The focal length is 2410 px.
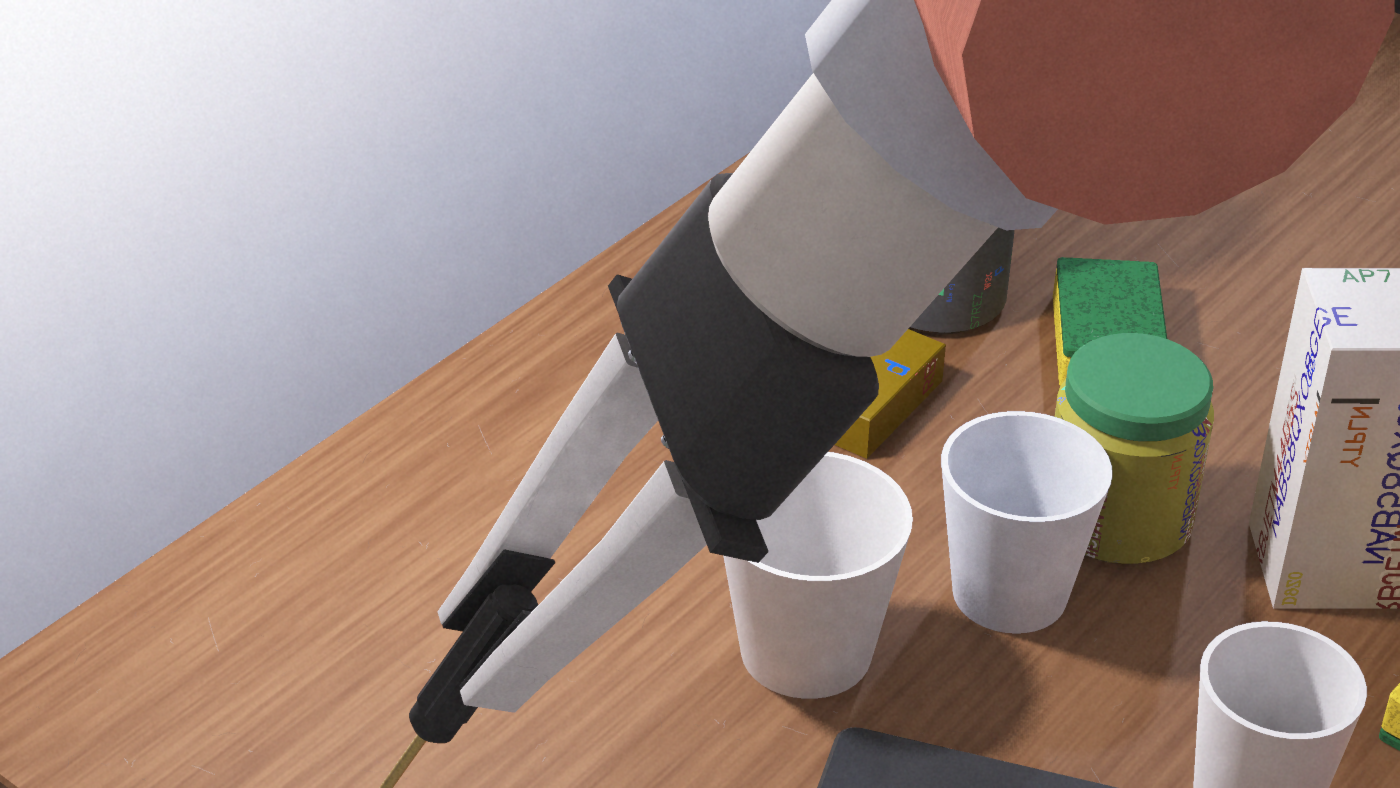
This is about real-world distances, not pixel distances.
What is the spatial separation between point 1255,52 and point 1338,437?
22.55 inches

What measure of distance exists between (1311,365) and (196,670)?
53.8 centimetres

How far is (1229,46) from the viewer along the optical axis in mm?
567

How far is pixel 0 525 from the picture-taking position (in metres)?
1.307

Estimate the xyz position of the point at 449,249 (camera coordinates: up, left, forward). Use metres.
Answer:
(0.091, 0.158, 1.526)

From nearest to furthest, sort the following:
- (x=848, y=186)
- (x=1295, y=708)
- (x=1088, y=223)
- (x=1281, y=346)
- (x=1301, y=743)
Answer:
(x=848, y=186), (x=1301, y=743), (x=1295, y=708), (x=1281, y=346), (x=1088, y=223)

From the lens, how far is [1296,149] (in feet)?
1.938

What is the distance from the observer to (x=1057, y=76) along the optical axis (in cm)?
56.2

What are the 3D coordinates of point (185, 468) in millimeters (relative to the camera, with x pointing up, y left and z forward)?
(-44, 301, 1410)

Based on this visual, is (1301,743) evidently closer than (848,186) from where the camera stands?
No

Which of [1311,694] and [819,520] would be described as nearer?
[1311,694]

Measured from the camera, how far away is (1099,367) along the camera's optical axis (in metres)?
1.171

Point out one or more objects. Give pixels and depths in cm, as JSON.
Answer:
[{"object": "jar", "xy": [1142, 439], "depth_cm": 114.8}]

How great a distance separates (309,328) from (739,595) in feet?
1.477

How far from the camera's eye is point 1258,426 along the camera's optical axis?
4.226ft

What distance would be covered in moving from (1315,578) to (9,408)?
0.677 m

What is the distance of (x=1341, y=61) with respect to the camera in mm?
577

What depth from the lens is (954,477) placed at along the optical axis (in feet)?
3.788
